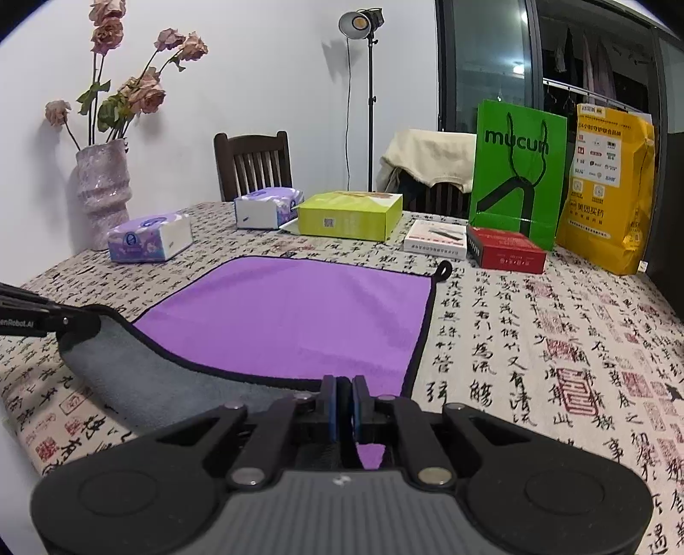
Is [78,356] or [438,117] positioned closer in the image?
[78,356]

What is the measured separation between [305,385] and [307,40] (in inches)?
68.71

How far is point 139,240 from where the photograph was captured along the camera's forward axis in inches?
16.85

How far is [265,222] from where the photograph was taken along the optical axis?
57.5 cm

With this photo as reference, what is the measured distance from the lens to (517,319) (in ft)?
0.983

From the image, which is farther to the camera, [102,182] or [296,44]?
[296,44]

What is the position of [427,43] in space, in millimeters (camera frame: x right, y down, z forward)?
(513, -1617, 1387)

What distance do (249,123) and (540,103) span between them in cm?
170.2

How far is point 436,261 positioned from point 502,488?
0.416 metres

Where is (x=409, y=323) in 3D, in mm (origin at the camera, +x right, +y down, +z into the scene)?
(60, 14, 287)

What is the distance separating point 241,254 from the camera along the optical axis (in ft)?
1.536

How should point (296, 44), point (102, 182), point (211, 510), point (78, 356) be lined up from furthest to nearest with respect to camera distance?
point (296, 44) → point (102, 182) → point (78, 356) → point (211, 510)

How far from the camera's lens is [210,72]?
77.3 centimetres

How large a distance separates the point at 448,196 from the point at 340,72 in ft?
3.426

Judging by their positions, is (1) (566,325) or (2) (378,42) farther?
(2) (378,42)

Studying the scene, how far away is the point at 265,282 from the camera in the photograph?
1.193 ft

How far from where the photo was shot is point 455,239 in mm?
463

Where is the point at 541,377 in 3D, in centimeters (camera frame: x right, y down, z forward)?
(16.0, 5.7, 21.8)

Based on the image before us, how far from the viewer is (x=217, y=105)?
863 millimetres

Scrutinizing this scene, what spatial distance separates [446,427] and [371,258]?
14.90 inches

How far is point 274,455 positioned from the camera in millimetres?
62

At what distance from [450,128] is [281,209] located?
1.669 meters

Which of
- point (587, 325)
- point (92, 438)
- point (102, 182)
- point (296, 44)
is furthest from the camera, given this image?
point (296, 44)
